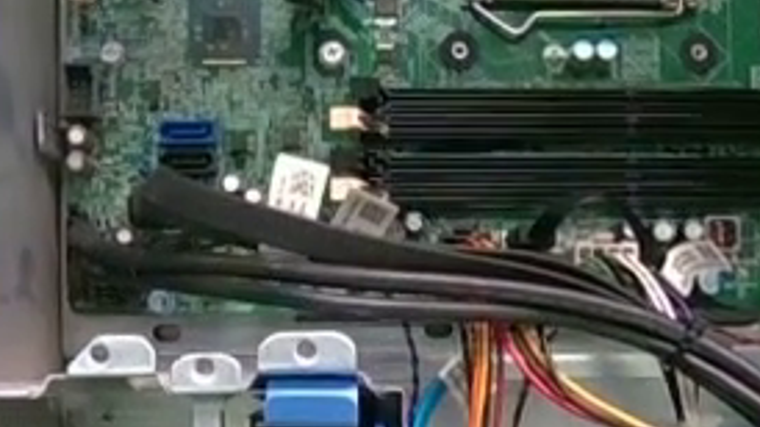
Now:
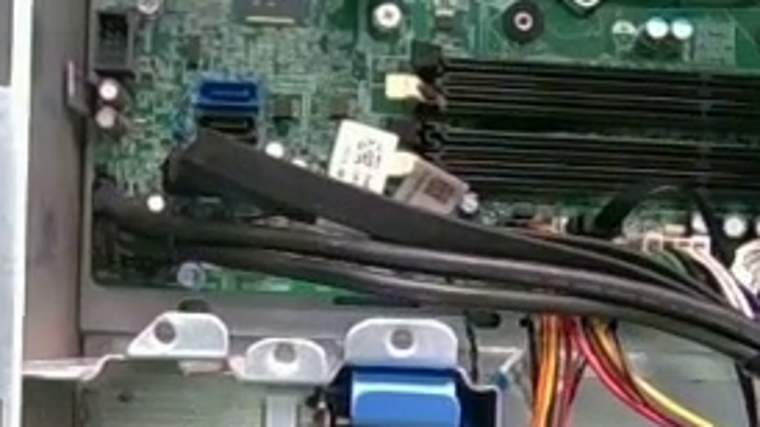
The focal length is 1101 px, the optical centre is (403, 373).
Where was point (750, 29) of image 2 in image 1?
[673, 45]
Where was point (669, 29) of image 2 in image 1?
[595, 50]
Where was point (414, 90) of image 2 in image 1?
[356, 120]
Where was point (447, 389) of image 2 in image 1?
[350, 392]
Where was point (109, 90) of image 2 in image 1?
[77, 135]
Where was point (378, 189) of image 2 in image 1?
[313, 215]
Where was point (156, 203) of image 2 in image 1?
[125, 237]
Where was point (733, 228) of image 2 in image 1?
[663, 233]
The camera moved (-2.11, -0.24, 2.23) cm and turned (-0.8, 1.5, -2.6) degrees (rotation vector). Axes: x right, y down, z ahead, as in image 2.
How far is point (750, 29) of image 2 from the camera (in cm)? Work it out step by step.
In image 1: (673, 45)
Lens distortion: small
Corrected for the turn = (673, 45) rotated by (0.8, -1.5, 2.6) degrees = (659, 42)
Shift in x = 659 − 750 = -91 px
Pixels from centre = 659 − 403 = 256 px
Depth = (focal length × move right − pixels from centre × move ahead) / shift = (1101 × (-2.11) − 256 × 2.23) / (-91) = (-2323.11 − 570.88) / (-91) = -2893.99 / (-91) = 31.8 cm
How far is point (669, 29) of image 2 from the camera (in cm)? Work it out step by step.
In image 1: (595, 50)
Lens distortion: small
Corrected for the turn = (595, 50) rotated by (0.8, -1.5, 2.6) degrees = (581, 43)
Shift in x = 581 − 669 = -88 px
Pixels from centre = 581 − 403 = 178 px
Depth = (focal length × move right − pixels from centre × move ahead) / shift = (1101 × (-2.11) − 178 × 2.23) / (-88) = (-2323.11 − 396.94) / (-88) = -2720.05 / (-88) = 30.9 cm
